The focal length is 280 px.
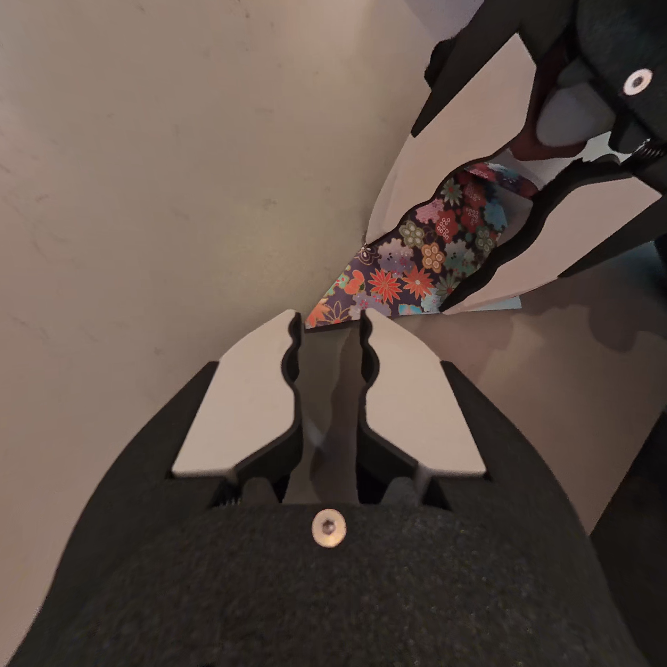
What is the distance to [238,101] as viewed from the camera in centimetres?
15.7

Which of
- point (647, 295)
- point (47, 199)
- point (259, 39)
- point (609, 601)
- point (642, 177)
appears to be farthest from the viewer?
point (647, 295)

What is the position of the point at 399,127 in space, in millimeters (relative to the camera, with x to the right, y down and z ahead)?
(43, -136, 184)

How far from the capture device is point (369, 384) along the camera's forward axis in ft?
0.339

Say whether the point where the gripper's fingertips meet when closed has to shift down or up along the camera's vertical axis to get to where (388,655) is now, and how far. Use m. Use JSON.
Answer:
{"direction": "down", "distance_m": 0.052}

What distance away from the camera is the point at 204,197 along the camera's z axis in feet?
0.471

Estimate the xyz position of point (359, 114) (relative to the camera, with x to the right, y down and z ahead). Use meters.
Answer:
(0.016, -0.139, 0.177)

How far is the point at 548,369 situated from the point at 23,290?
286mm

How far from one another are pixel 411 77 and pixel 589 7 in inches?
5.60

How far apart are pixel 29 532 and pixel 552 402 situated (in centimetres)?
27.3

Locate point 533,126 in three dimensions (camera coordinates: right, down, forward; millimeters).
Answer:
(89, -92, 125)

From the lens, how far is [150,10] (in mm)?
151

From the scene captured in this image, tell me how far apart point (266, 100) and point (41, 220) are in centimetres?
12.9

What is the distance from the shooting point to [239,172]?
0.151 metres

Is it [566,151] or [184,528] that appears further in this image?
[566,151]

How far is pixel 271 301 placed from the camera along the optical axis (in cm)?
14.5

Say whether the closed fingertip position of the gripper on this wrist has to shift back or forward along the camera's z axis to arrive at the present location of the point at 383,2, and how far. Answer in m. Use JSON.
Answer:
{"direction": "forward", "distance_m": 0.054}

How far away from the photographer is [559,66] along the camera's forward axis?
10.2cm

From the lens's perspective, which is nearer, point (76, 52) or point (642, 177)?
point (642, 177)

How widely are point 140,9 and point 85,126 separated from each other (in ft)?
0.252

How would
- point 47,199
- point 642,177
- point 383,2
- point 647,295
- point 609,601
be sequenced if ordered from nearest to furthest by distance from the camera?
point 609,601
point 642,177
point 47,199
point 383,2
point 647,295

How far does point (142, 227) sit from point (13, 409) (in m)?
0.091

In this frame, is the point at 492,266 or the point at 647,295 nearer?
the point at 492,266

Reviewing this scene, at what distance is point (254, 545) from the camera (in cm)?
4.7

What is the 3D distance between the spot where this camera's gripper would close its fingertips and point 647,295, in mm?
268

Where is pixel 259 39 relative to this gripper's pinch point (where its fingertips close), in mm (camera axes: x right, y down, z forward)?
(-43, -165, 23)

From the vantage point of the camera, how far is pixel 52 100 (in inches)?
5.17
